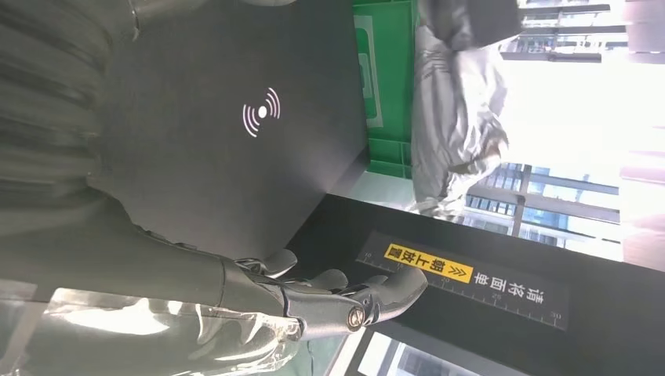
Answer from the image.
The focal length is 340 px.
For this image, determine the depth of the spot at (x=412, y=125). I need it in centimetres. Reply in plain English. Close to 49.4 cm.
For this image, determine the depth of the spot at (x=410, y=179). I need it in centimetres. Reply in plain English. Close to 58.2 cm.
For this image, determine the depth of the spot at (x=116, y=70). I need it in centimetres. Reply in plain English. Close to 20.5 cm.
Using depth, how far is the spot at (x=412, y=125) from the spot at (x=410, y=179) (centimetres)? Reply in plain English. About 11.8 cm.
